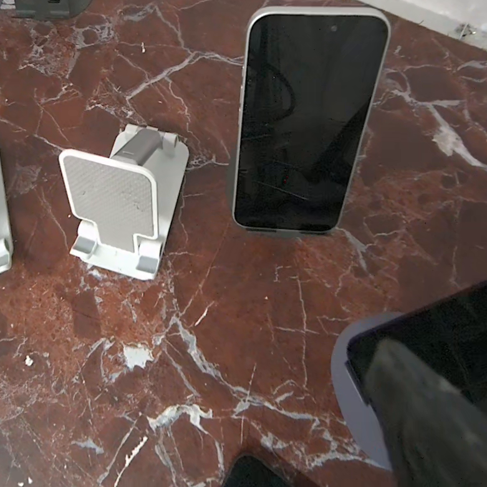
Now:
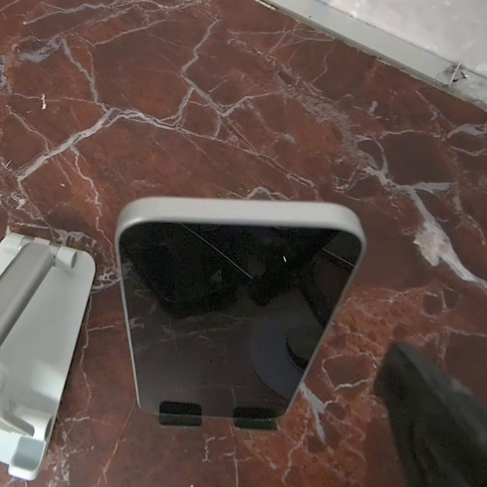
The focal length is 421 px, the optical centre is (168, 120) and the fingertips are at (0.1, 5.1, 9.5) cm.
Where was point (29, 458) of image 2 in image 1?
[149, 267]
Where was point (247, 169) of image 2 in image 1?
[299, 91]
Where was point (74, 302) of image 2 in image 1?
[174, 175]
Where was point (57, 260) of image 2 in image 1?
[164, 140]
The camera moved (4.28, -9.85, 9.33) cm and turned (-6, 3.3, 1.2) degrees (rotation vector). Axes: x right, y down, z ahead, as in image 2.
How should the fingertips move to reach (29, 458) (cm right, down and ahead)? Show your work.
Same point in image 1: (149, 267)
Lens distortion: small
Without the rotation = (149, 267) rotated by (6, -3.3, -1.2) degrees = (128, 220)
Parallax in y = 220 − 458 = -238 px
Pixels from centre = 220 − 120 = 100 px
Depth = (focal length × move down − pixels from centre × move ahead) ÷ parallax = (421 × (-9.85) − 100 × 9.33) ÷ (-238) = (-4146.85 − 933) ÷ (-238) = -5079.85 ÷ (-238) = 21.3 cm
Right of the camera ≈ -7.0 cm
Down from the camera ≈ 15.9 cm
From the fingertips = (right, down, depth) − fingertips = (-7.0, 15.9, 21.3) − (0.1, 5.1, 9.5) = (-7.1, 10.8, 11.8) cm
Would closing now pinch that exact spot? no
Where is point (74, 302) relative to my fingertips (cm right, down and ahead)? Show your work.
Same point in image 1: (174, 175)
Lens distortion: small
Without the rotation = (174, 175) rotated by (6, -3.3, -1.2) degrees = (150, 131)
Parallax in y = 131 − 302 = -171 px
Pixels from centre = 131 − 120 = 11 px
Depth = (focal length × move down − pixels from centre × move ahead) ÷ parallax = (421 × (-9.85) − 11 × 9.33) ÷ (-171) = (-4146.85 − 102.63) ÷ (-171) = -4249.48 ÷ (-171) = 24.9 cm
Right of the camera ≈ -5.5 cm
Down from the camera ≈ 10.0 cm
From the fingertips = (right, down, depth) − fingertips = (-5.5, 10.0, 24.9) − (0.1, 5.1, 9.5) = (-5.6, 4.9, 15.4) cm
Would closing now pinch that exact spot? no
